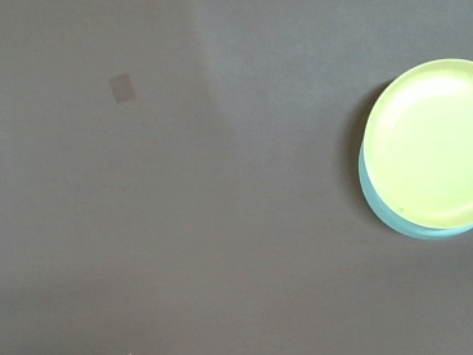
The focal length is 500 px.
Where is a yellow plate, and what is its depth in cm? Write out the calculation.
Pixel: (449, 143)
Opposite edges: (444, 59), (444, 237)
Span in pixels = 237 - 59 = 178 px
Physical span ~ 19.7 cm
Distance from the camera = focal length * physical span / span in pixels = 500 * 19.7 / 178 = 55.3 cm
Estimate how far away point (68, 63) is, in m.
0.570
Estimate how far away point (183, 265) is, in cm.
59.5
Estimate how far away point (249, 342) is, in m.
0.605
